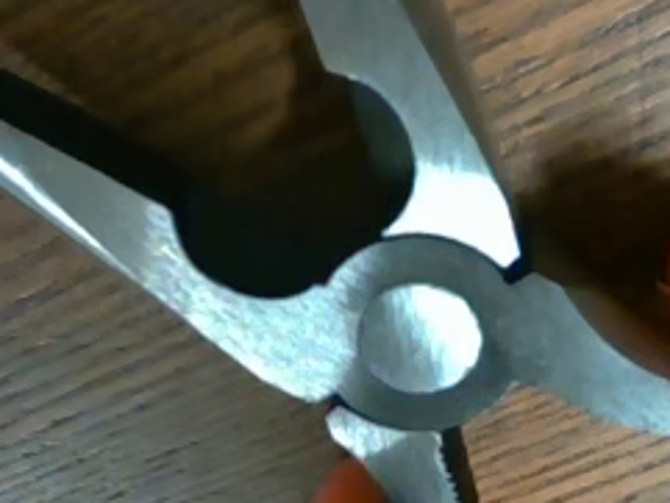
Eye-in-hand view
need distance point column 560, row 473 to point column 465, row 123
In cm, please. Tell me briefly.
=> ~4.1 centimeters
please estimate depth for point column 98, row 134
In cm, please. Tell me briefly.
=> 7.4 centimeters from the camera.
From where the camera is, is point column 465, row 123 the more distant one compared to point column 560, row 473? True or false?
=> false
Please tell me the depth of point column 423, row 162 as seen from the camera. In cm, please. Tell me briefly.
=> Somewhere near 6.5 centimeters.
